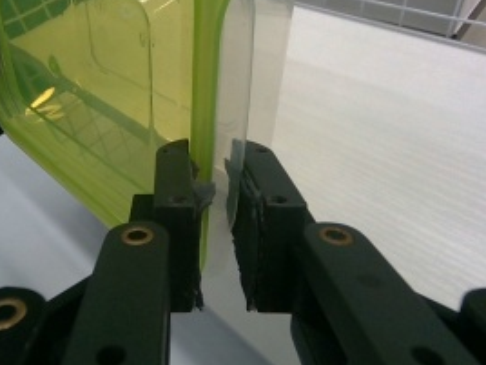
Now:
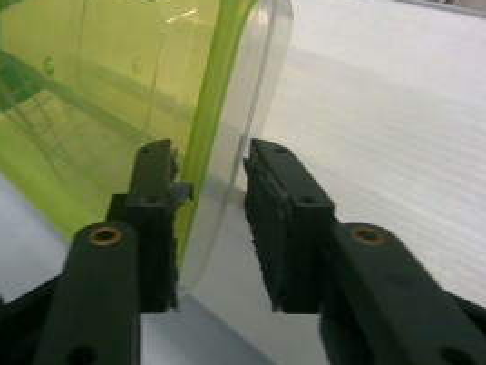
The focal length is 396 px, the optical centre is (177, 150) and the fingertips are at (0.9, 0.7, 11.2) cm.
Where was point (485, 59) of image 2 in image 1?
out of view
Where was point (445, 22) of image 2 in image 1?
[457, 58]
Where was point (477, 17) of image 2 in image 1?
out of view
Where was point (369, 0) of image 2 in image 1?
[387, 34]
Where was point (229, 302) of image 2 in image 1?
[234, 306]
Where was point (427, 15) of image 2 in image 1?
[440, 50]
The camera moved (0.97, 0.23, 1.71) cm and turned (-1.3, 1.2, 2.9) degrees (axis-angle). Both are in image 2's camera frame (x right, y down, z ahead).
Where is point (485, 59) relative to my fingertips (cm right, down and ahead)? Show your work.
In image 1: out of view, so can't triangulate
Depth ≈ 17.8 cm
Right of the camera ≈ 14.0 cm
Down from the camera ≈ -4.2 cm
From the fingertips = (right, down, depth) - fingertips = (14.0, -4.2, 17.8) - (0.9, 0.7, 11.2) = (13.1, -4.9, 6.6) cm
Between the fingers? no
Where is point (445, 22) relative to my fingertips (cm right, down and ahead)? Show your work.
In image 1: (457, 58)
Lens distortion: small
With the camera's turn undone = (457, 58) rotated by (1.3, -1.2, -2.9) degrees = (441, 36)
Parallax in y = 36 - 22 = 14 px
Pixels from centre = 36 - 150 = -114 px
Depth = (focal length · move down - pixels from centre · move ahead) / parallax = (396 · 0.23 - (-114) · 1.71) / 14 = (91.08 - (-194.94)) / 14 = 286.02 / 14 = 20.4 cm
Right of the camera ≈ 14.0 cm
Down from the camera ≈ -6.6 cm
From the fingertips = (right, down, depth) - fingertips = (14.0, -6.6, 20.4) - (0.9, 0.7, 11.2) = (13.1, -7.3, 9.2) cm
Between the fingers? no
